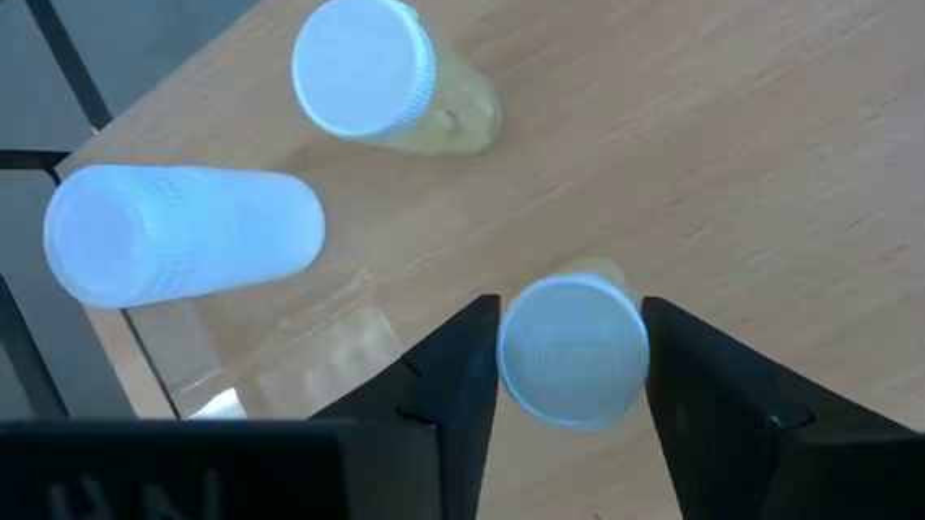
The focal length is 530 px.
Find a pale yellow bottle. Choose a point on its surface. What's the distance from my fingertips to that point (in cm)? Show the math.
Where the fingertips would meet: at (573, 325), depth: about 11.0 cm
Pale yellow bottle: at (392, 91), depth: about 9.5 cm
Forward = object depth - fingertip depth = 9.5 - 11.0 = -1.5 cm
Right of the fingertips: about -3.4 cm
Down from the fingertips: about -4.5 cm
Distance = sqrt(forward^2 + right^2 + down^2) = sqrt((-1.5)^2 + (-3.4)^2 + (-4.5)^2) = 5.8 cm
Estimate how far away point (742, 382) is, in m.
0.069
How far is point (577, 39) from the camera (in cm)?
14.5
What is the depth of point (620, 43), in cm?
14.3
